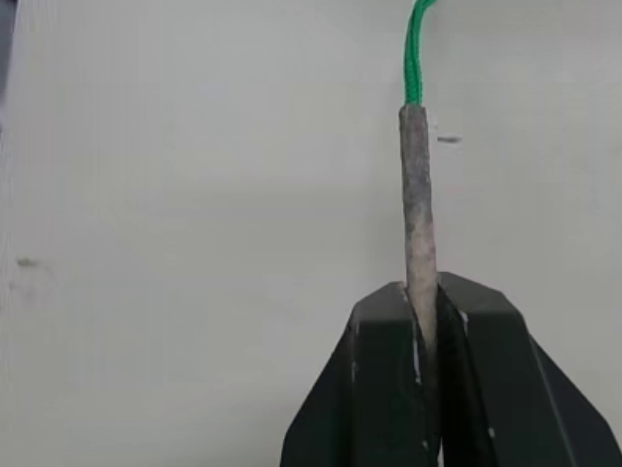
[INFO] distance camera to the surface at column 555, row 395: 6.6 centimetres
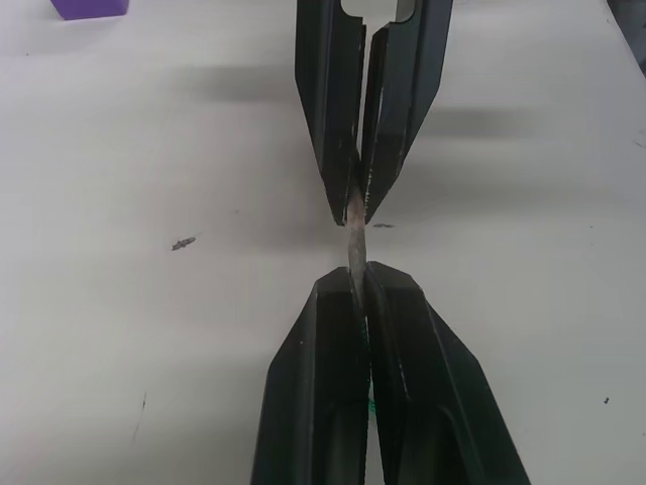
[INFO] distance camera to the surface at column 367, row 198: 10.0 centimetres
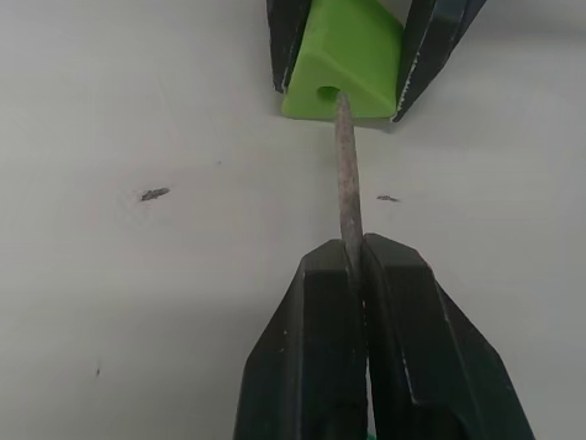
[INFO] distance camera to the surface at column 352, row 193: 11.1 centimetres
